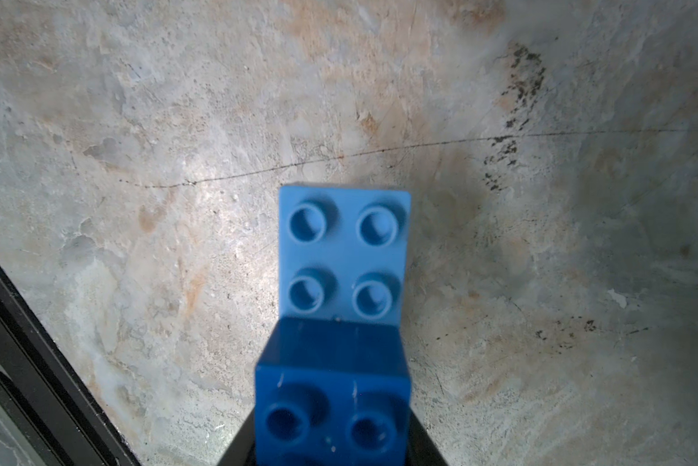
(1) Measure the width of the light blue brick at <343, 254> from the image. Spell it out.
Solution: three centimetres
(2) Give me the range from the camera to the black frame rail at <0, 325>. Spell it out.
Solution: eighteen centimetres
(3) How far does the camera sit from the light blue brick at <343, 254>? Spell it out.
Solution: seven centimetres
